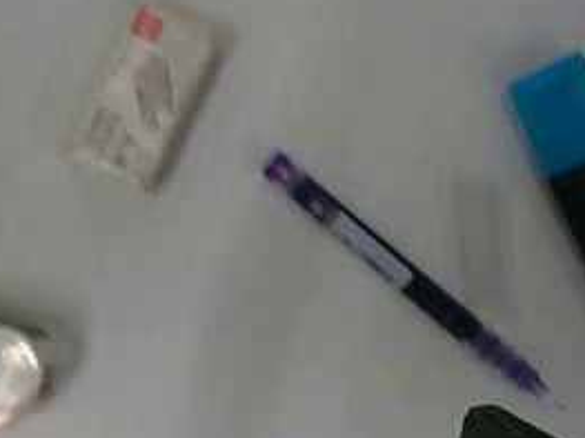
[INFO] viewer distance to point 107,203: 27.9 centimeters.
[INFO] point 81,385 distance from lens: 27.2 centimeters.
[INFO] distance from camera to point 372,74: 29.0 centimeters.
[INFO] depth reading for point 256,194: 28.3 centimeters.
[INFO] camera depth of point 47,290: 27.4 centimeters.
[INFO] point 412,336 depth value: 28.1 centimeters.
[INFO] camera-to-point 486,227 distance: 28.7 centimeters.
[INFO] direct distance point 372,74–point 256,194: 5.4 centimeters.
